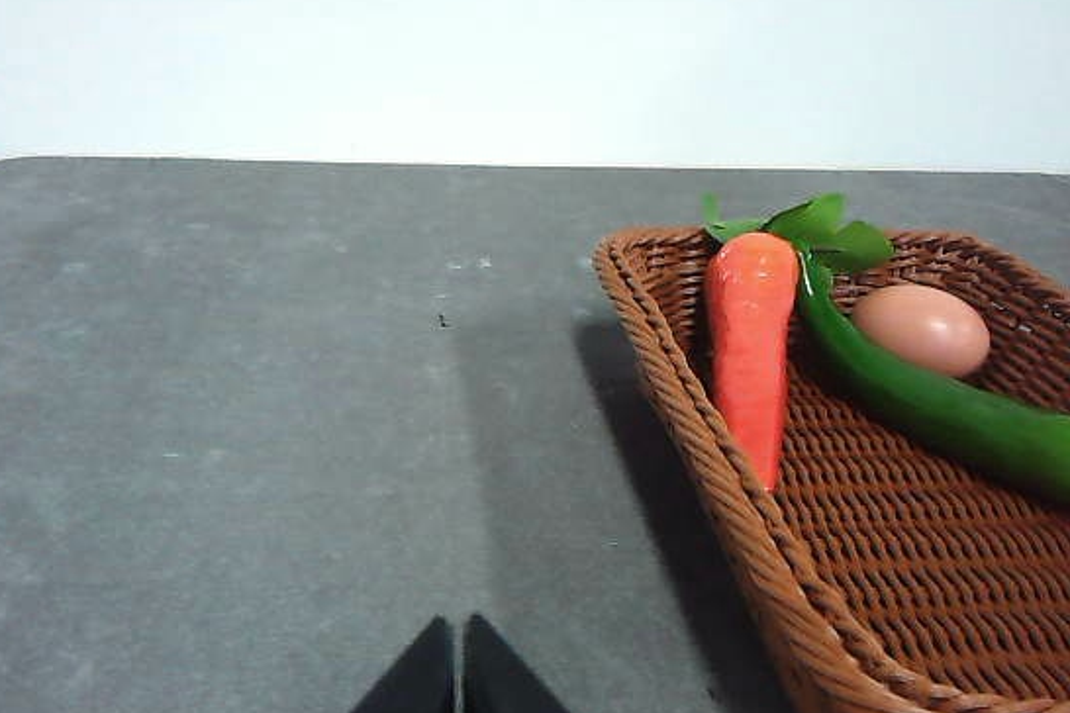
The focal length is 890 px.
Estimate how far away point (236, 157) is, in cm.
69.8
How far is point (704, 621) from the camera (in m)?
0.293
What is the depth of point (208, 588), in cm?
29.8
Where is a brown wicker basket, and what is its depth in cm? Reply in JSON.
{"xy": [916, 623], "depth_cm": 27.8}
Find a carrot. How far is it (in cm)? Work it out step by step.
Pixel: (757, 347)
Endpoints: (712, 358), (786, 364)
Apparent span = √((786 - 712)² + (364 - 358)²) = 74 px
True span ≈ 2.9 cm
Distance = focal length × true span / apparent span = 890 × 2.9 / 74 = 34.9 cm
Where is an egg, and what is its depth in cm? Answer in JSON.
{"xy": [920, 330], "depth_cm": 38.8}
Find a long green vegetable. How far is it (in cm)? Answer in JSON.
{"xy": [945, 412], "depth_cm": 34.8}
